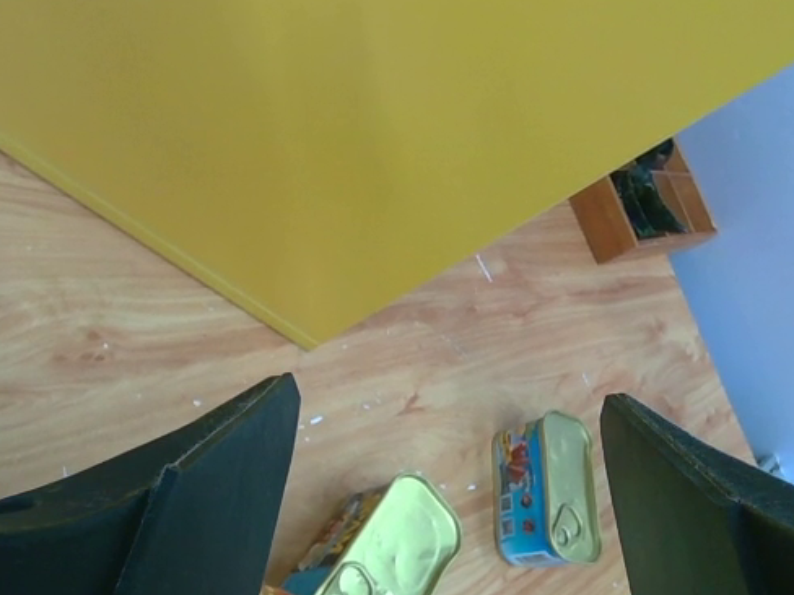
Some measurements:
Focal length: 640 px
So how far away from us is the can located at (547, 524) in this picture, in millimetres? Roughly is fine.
Looking through the camera, the can located at (547, 524) is about 402 millimetres away.

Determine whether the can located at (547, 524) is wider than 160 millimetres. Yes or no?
no

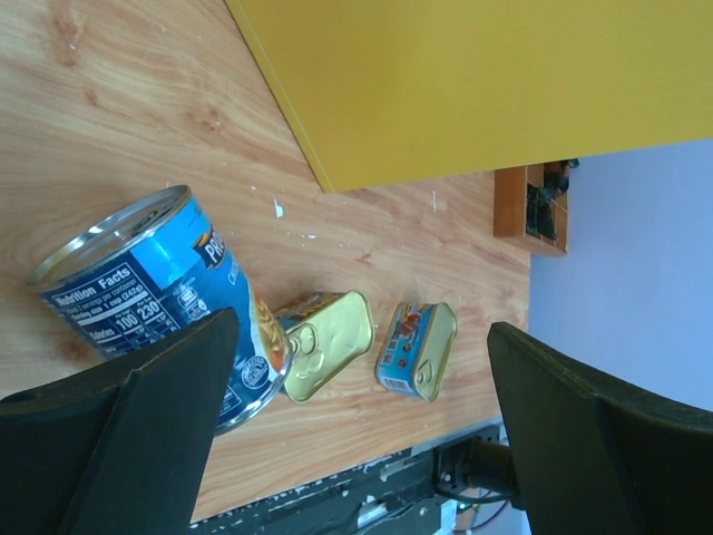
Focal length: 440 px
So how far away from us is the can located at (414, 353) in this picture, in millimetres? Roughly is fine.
Looking through the camera, the can located at (414, 353) is about 429 millimetres away.

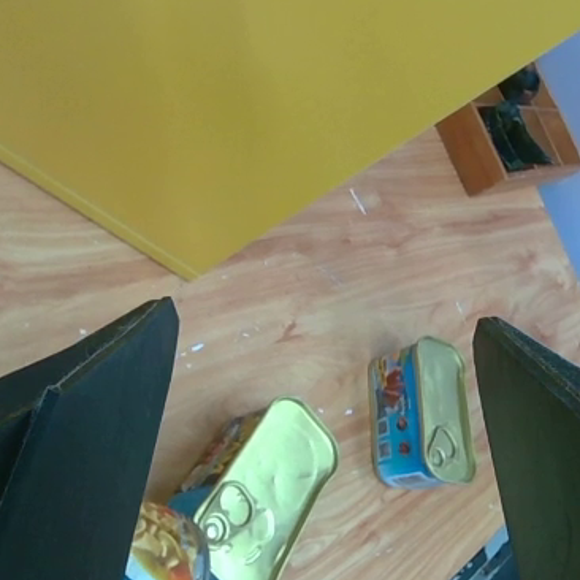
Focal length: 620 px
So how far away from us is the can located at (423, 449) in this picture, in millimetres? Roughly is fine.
Looking through the camera, the can located at (423, 449) is about 402 millimetres away.

